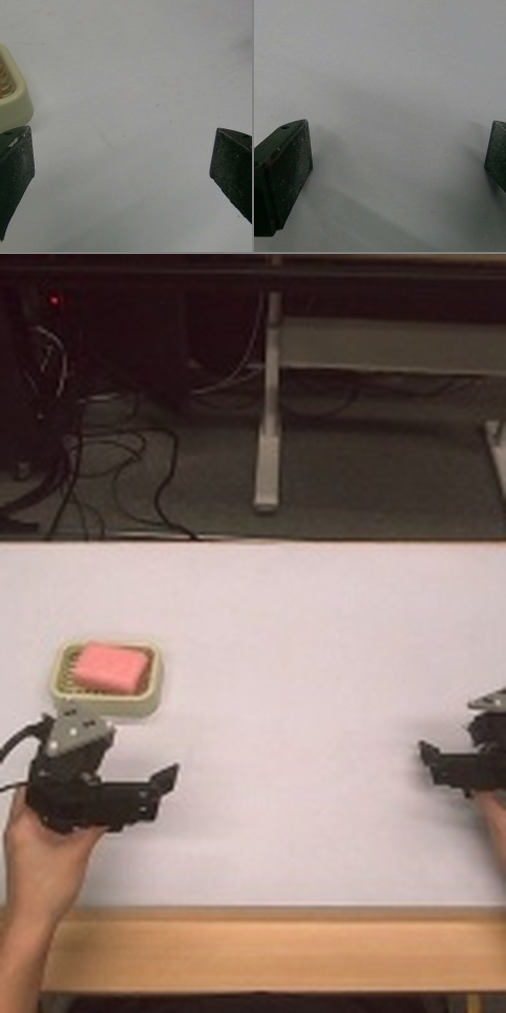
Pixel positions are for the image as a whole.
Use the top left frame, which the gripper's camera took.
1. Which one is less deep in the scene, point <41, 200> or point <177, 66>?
That's point <41, 200>.
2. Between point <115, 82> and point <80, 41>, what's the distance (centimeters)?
Close to 8.1 cm.
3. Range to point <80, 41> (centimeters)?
27.8 cm.
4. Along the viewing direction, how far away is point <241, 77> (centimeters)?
Roughly 29.4 cm from the viewpoint.
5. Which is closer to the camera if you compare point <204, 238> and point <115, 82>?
That's point <204, 238>.
